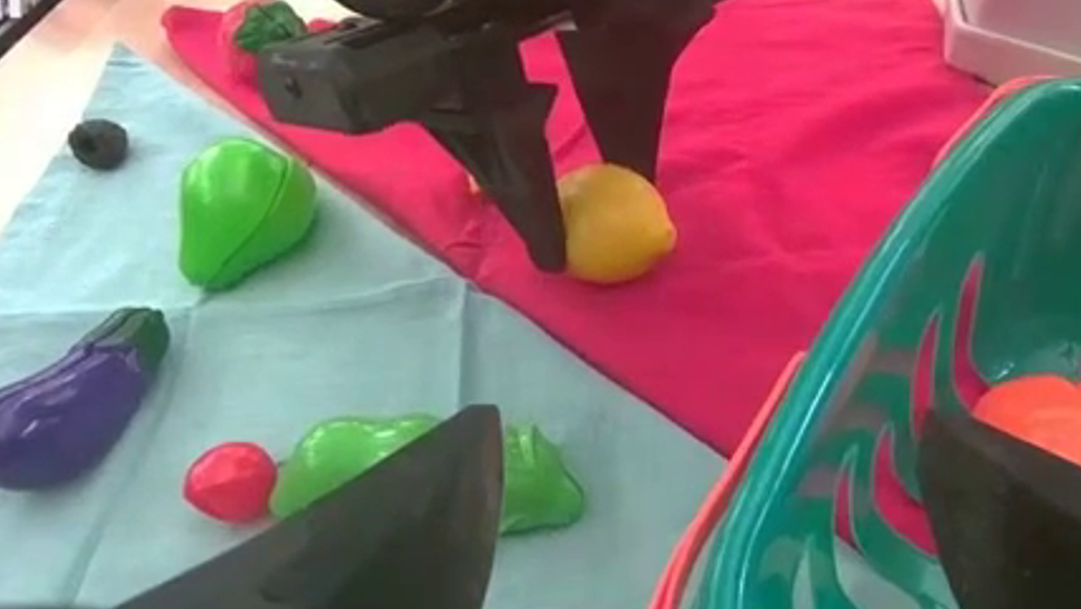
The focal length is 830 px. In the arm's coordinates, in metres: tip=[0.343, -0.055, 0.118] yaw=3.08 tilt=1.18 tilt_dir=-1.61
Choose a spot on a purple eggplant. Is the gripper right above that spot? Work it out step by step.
Purple eggplant: pixel (39, 430)
Going straight down, the gripper lands at: (705, 590)
Offset right in the image ≈ -0.198 m
Offset up in the image ≈ 0.094 m
Image right, in the arm's axes = (cos(yaw), sin(yaw)) = (cos(3.08), sin(3.08)) = (-0.998, 0.062)
Image up, in the arm's axes = (-sin(yaw), cos(yaw)) = (-0.062, -0.998)
Move = offset right * image right + offset up * image up = -0.198 * (-0.998, 0.062) + 0.094 * (-0.062, -0.998) = (0.192, -0.106) m
Target = tip + move = (0.343, -0.055) + (0.192, -0.106) = (0.535, -0.161) m
Length of the move = sqrt(0.192^2 + (-0.106)^2) = 0.219 m
Lined up (within 0.02 m)? 0.219 >= 0.02, so no
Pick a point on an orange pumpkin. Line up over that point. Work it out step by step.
Orange pumpkin: pixel (1067, 415)
Going straight down, the gripper lands at: (705, 590)
Offset right in the image ≈ 0.102 m
Offset up in the image ≈ 0.079 m
Image right, in the arm's axes = (cos(yaw), sin(yaw)) = (cos(3.08), sin(3.08)) = (-0.998, 0.062)
Image up, in the arm's axes = (-sin(yaw), cos(yaw)) = (-0.062, -0.998)
Move = offset right * image right + offset up * image up = 0.102 * (-0.998, 0.062) + 0.079 * (-0.062, -0.998) = (-0.107, -0.073) m
Target = tip + move = (0.343, -0.055) + (-0.107, -0.073) = (0.236, -0.128) m
Length of the move = sqrt((-0.107)^2 + (-0.073)^2) = 0.130 m
Lined up before the move (within 0.02 m)? 0.130 >= 0.02, so no
